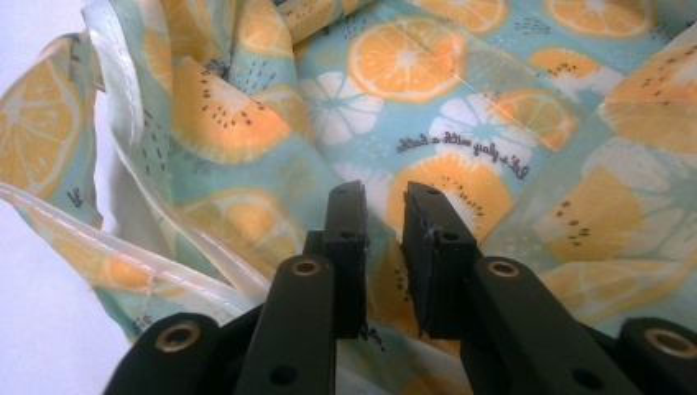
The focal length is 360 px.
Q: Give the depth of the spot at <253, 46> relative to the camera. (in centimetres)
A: 13.5
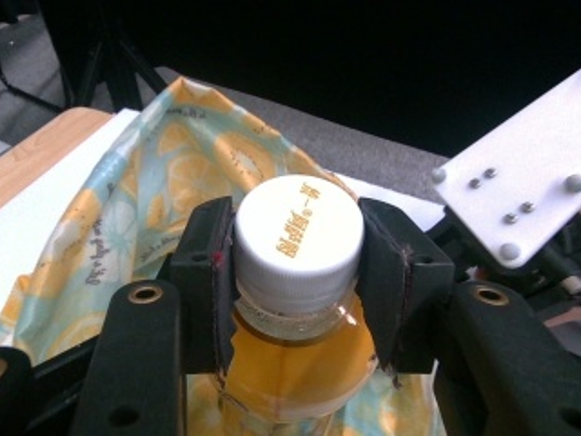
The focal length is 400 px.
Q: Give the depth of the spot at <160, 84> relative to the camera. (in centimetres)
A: 132.2
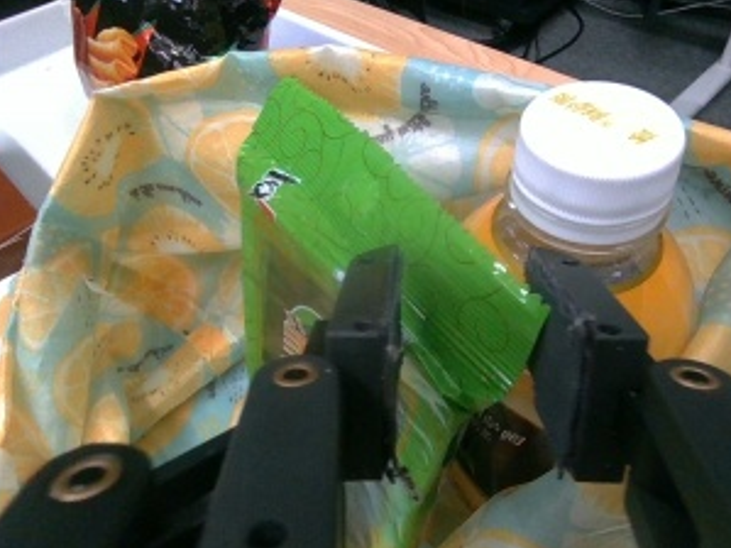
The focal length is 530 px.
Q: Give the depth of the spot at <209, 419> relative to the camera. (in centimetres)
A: 24.7
